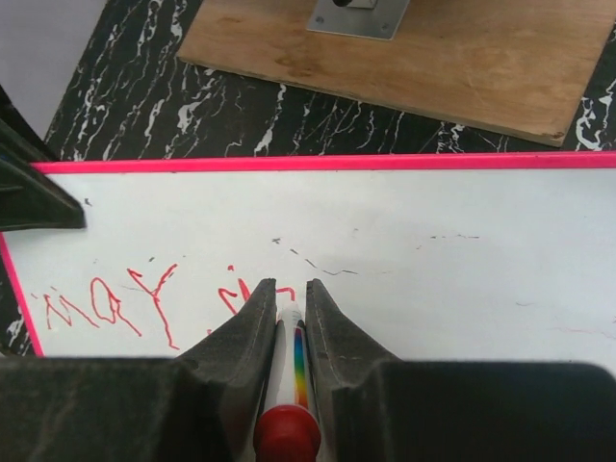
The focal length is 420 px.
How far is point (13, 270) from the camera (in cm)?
26.4
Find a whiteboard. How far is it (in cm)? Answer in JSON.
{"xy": [483, 264], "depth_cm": 17.9}
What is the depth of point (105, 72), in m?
0.60
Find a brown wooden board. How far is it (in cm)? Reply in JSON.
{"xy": [486, 63], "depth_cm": 35.6}
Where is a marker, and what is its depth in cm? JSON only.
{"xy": [288, 433], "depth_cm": 7.4}
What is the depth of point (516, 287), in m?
0.18
